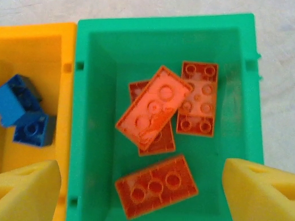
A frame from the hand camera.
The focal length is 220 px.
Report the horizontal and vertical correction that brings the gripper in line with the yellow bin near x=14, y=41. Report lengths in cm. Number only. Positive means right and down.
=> (-10, -3)
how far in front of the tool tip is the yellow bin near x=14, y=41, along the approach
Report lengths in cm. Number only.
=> 11
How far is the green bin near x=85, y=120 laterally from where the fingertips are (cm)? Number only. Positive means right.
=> -4
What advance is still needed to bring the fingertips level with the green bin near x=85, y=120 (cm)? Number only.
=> 6
